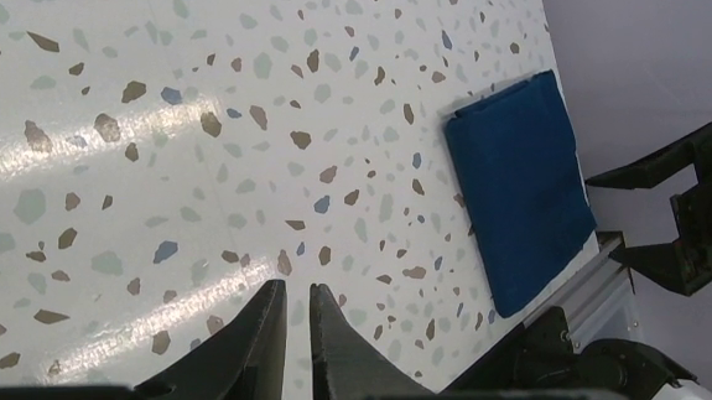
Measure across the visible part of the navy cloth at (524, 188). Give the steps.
Actual span ~ 21.8 cm
Opposite edges: (497, 93), (551, 279)
Apparent span = sqrt((551 - 497)**2 + (279 - 93)**2) = 194 px
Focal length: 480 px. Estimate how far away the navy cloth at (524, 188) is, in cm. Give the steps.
Depth = focal length * actual span / apparent span = 480 * 21.8 / 194 = 53.9 cm
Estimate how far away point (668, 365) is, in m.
0.423
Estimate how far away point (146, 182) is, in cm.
32.2
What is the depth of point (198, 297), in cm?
33.9
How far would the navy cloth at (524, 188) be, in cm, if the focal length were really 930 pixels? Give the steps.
Depth = focal length * actual span / apparent span = 930 * 21.8 / 194 = 104.5 cm
